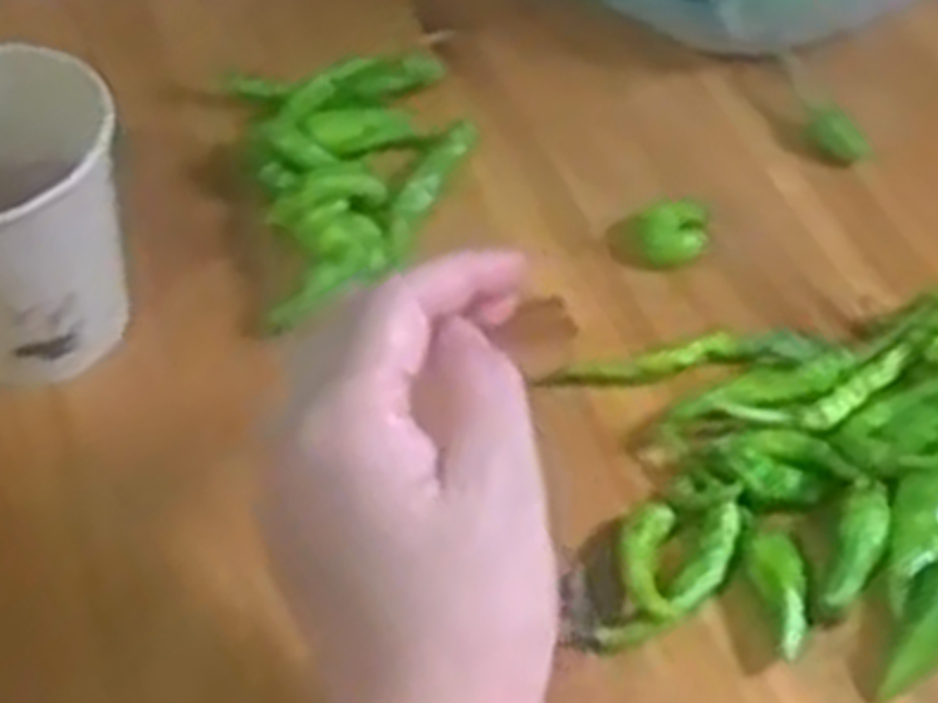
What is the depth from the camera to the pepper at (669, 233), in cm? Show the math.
Edge pixels: (632, 233), (709, 233)
Real size across the line of sight ≈ 2.5 cm
Apparent size = 709 - 632 = 77 px
Focal length ≈ 1830 px
Distance = focal length · real size / apparent size = 1830 · 2.5 / 77 = 59.4 cm
